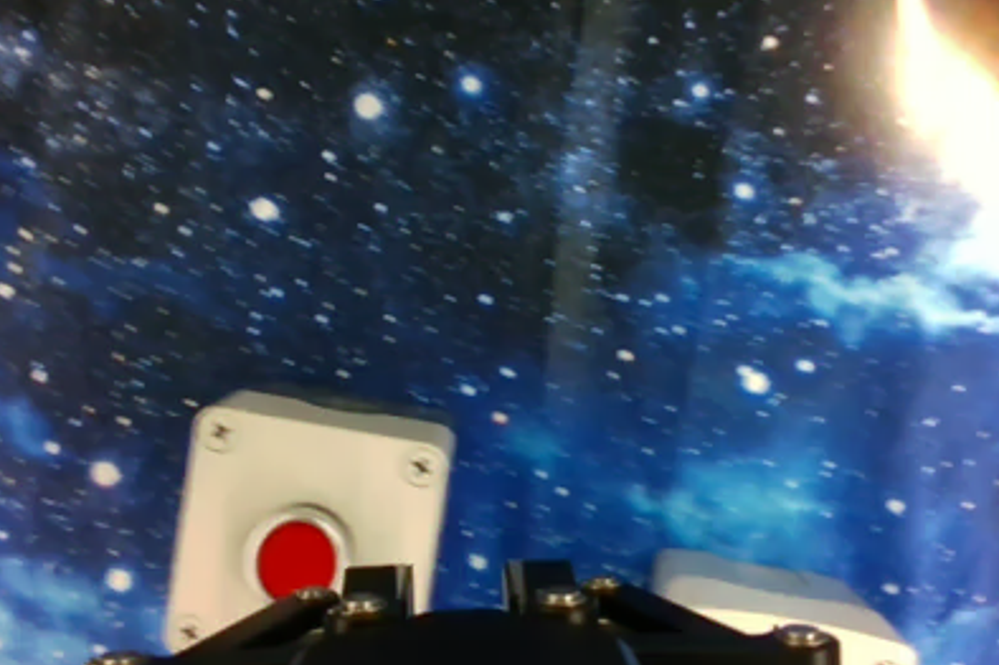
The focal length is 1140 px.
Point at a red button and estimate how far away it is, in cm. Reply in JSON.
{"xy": [297, 552], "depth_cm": 32.7}
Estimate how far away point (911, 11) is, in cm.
40.7
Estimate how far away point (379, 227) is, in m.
0.42
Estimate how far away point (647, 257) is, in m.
0.41
